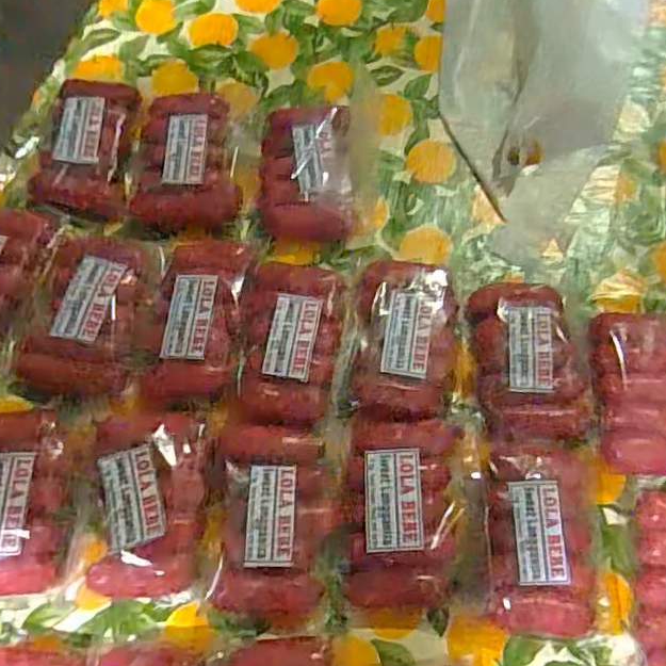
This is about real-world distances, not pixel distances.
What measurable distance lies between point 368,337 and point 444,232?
13.3 centimetres

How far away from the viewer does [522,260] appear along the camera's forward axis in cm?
54.7

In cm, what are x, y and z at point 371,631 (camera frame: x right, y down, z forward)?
(2.8, 21.6, 45.3)

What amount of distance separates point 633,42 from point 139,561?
0.643m

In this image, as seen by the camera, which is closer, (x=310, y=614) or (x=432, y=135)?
(x=310, y=614)

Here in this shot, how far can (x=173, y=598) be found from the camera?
1.528 ft

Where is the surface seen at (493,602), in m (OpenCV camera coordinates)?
(0.113, 0.189, 0.431)

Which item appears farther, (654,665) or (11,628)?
(11,628)

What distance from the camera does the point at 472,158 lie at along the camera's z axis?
0.582m

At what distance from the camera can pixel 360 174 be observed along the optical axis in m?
0.582

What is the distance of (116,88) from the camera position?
611 millimetres

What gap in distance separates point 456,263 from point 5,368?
1.233 ft

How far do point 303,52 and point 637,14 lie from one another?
1.110 ft

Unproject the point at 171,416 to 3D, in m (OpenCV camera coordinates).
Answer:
(-0.125, 0.065, 0.500)

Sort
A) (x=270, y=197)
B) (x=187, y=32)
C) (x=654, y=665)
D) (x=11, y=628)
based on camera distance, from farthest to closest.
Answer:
1. (x=187, y=32)
2. (x=270, y=197)
3. (x=11, y=628)
4. (x=654, y=665)

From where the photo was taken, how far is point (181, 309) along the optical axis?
51.0cm

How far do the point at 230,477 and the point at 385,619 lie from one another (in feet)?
0.501

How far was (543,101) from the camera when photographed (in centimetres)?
55.9

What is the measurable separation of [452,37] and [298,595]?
20.91 inches

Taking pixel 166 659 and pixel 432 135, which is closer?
pixel 166 659

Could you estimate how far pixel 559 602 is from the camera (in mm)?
426

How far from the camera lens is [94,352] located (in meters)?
0.512

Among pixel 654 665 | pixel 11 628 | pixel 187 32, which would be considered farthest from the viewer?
pixel 187 32
